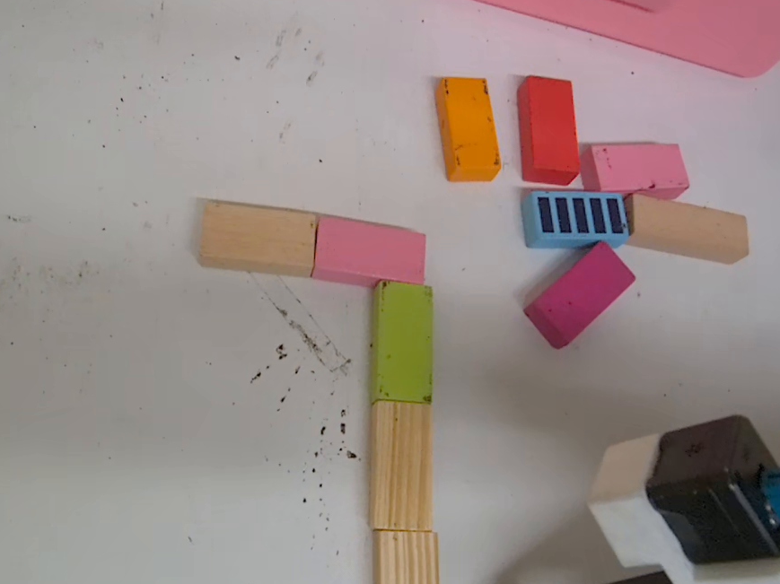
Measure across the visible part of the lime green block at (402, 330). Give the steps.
Actual size ~ 5.9 cm
Endpoints: (402, 283), (402, 401)
Apparent size = 401 - 283 = 118 px
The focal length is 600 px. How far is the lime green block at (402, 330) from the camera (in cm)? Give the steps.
Depth = focal length * actual size / apparent size = 600 * 5.9 / 118 = 30.0 cm
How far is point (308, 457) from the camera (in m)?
0.301
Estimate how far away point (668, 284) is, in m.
0.355
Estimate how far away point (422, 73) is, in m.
0.367
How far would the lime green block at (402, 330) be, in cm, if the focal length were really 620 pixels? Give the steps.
Depth = focal length * actual size / apparent size = 620 * 5.9 / 118 = 31.0 cm
